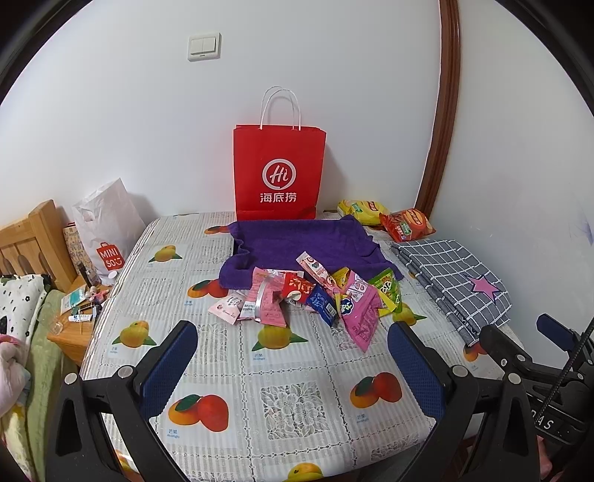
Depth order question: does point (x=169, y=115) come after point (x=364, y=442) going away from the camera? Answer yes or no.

yes

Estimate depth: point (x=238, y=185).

~0.552m

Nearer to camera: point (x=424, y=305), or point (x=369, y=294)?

point (x=369, y=294)

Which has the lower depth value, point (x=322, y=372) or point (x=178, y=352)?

point (x=178, y=352)

